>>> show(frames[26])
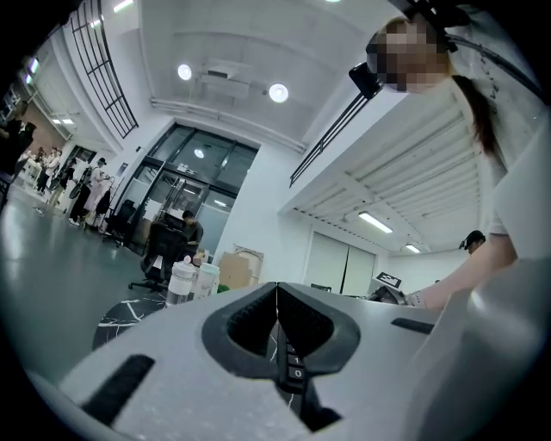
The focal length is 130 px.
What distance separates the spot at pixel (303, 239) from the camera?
3.62 metres
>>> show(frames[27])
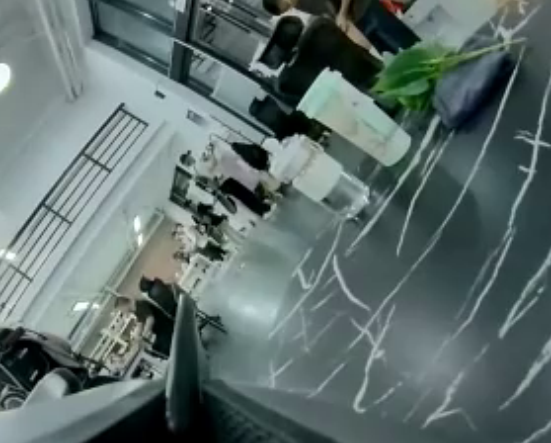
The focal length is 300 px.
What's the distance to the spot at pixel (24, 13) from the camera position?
2.98 metres
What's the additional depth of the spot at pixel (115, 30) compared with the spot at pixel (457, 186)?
3.72 metres
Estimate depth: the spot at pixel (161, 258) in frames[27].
5.05 metres
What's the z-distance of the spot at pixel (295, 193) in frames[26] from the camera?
2.63 metres
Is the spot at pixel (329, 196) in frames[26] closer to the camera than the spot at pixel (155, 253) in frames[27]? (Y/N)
Y
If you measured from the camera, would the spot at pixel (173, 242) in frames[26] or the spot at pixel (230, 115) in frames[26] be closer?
the spot at pixel (173, 242) in frames[26]
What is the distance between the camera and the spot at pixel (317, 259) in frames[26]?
3.76 metres
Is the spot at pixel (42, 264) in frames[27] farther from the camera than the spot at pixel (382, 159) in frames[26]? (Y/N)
Y
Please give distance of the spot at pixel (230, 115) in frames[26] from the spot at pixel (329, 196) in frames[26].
3.80 metres
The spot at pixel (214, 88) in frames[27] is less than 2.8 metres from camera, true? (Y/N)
N
